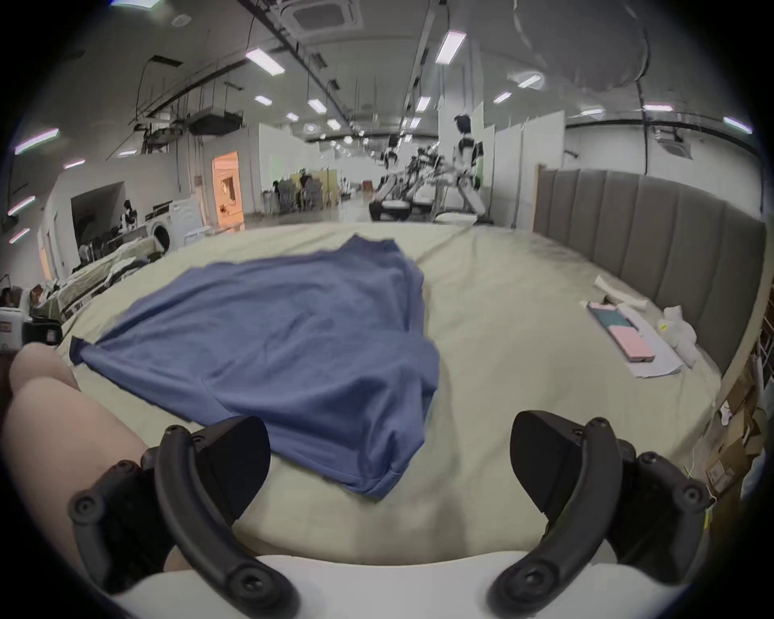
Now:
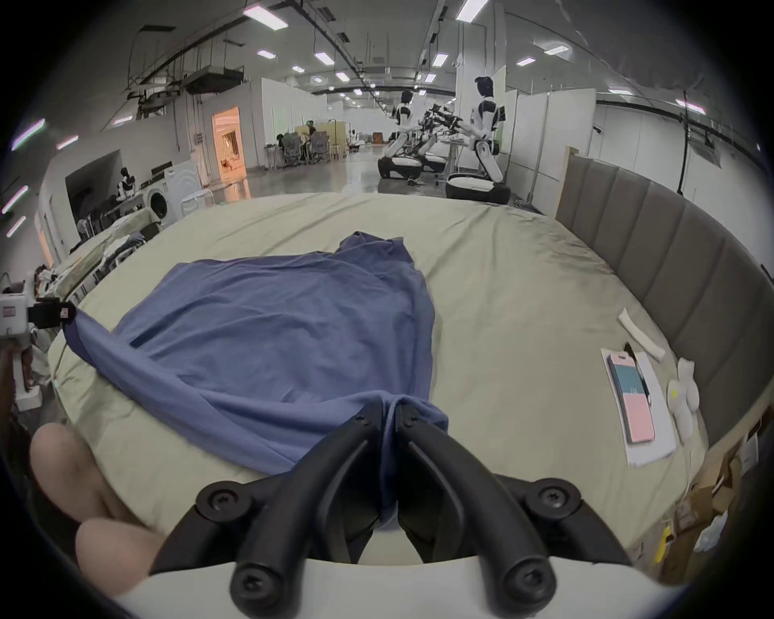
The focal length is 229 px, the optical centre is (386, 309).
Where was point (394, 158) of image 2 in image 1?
[384, 202]
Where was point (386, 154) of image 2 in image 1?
[376, 198]
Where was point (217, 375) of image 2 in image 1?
[229, 322]
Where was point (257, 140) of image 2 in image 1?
[254, 185]
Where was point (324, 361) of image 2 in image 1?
[329, 305]
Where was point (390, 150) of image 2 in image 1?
[380, 194]
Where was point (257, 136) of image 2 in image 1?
[254, 181]
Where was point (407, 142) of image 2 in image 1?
[396, 187]
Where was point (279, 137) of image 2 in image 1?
[275, 183]
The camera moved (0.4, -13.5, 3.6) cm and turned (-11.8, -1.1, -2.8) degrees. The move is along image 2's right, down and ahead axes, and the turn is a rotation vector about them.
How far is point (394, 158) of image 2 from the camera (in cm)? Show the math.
In image 1: (384, 202)
Lens distortion: too large to triangulate
Depth ≈ 325.3 cm
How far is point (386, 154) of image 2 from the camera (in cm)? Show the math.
In image 1: (376, 198)
Lens distortion: too large to triangulate
Depth ≈ 327.2 cm
